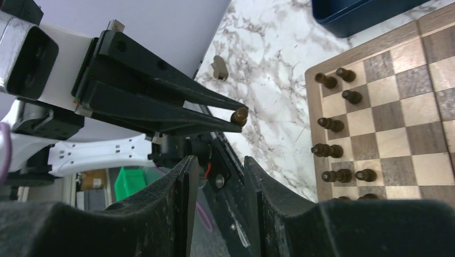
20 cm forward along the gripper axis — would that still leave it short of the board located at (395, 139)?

No

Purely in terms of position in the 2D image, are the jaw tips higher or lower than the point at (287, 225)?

Higher

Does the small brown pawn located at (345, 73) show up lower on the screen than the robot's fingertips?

No

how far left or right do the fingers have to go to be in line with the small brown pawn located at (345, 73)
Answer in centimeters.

Right by 14.9 cm

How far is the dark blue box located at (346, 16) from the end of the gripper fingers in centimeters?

26.2 cm

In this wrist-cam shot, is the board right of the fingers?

Yes

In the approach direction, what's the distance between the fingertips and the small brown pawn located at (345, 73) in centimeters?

15.5 cm

